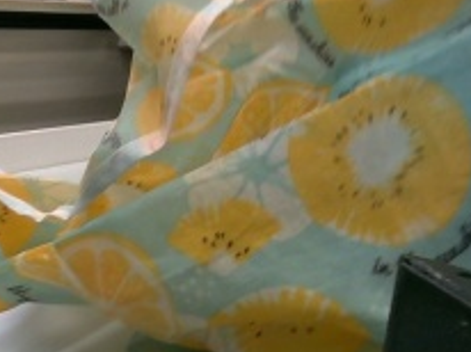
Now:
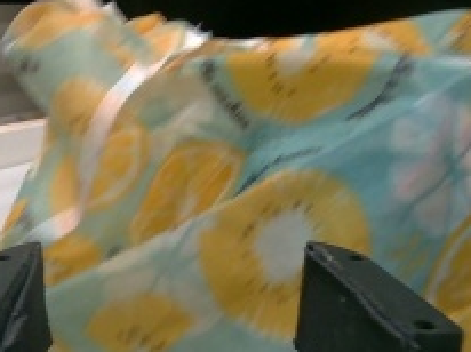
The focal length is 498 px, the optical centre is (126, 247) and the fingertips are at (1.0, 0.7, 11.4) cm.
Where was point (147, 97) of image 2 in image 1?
[231, 42]
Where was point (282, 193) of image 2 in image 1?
[376, 99]
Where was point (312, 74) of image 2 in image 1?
out of view
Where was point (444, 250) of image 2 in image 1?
out of view
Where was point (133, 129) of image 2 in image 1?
[217, 73]
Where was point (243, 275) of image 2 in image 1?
[334, 180]
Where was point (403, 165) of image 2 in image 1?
out of view
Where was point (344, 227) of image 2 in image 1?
[443, 132]
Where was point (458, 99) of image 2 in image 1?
out of view
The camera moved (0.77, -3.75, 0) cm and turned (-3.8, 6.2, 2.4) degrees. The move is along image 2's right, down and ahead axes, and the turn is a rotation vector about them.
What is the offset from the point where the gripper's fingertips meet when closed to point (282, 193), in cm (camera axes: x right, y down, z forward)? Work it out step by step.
In image 1: (376, 99)
Lens distortion: small
Corrected for the turn = (376, 99) rotated by (3.8, -6.2, -2.4) degrees = (310, 61)
Shift in y = 61 − 193 = -132 px
Pixels from centre = 61 − 247 = -186 px
Depth = (focal length × move down − pixels from centre × move ahead) / shift = (498 × (-3.75) − (-186) × 0) / (-132) = (-1867.5 − 0) / (-132) = -1867.5 / (-132) = 14.1 cm
Right of the camera = (x − centre x) × depth / focal length = (282 − 126) × 14.1 / 498 = 4.4 cm
Down from the camera = (y − centre y) × depth / focal length = (193 − 247) × 14.1 / 498 = -1.5 cm
From the fingertips = (right, down, depth) − fingertips = (4.4, -1.5, 14.1) − (1.0, 0.7, 11.4) = (3.4, -2.2, 2.7) cm
Is that point where the fingertips would close? no
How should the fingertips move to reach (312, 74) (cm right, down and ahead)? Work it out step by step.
In image 1: out of view, so can't triangulate
Depth by eye ≈ 15.0 cm
Right of the camera = (x − centre x) × depth / focal length = (312 − 126) × 15.0 / 498 = 5.6 cm
Down from the camera = (y − centre y) × depth / focal length = (74 − 247) × 15.0 / 498 = -5.2 cm
From the fingertips = (right, down, depth) − fingertips = (5.6, -5.2, 15.0) − (1.0, 0.7, 11.4) = (4.6, -5.9, 3.6) cm
Is that point where the fingertips would close? no
